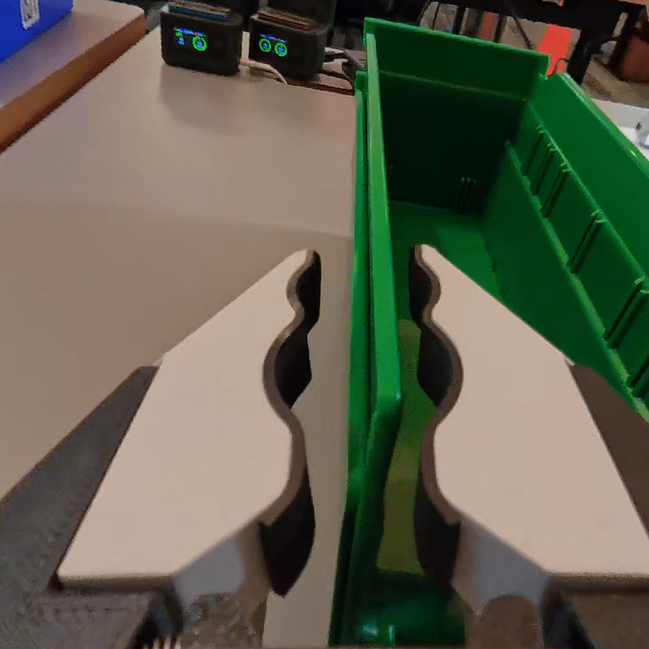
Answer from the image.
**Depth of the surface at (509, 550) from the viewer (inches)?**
Roughly 2.6 in from the viewpoint.

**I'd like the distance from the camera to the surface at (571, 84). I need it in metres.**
I'd say 0.268 m.

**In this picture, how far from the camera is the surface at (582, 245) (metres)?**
0.218 m from the camera.

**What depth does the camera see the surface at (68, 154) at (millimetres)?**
Depth: 412 mm.

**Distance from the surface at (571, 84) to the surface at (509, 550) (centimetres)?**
Roughly 27.0 cm in a straight line.

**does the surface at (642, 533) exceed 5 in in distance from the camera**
no

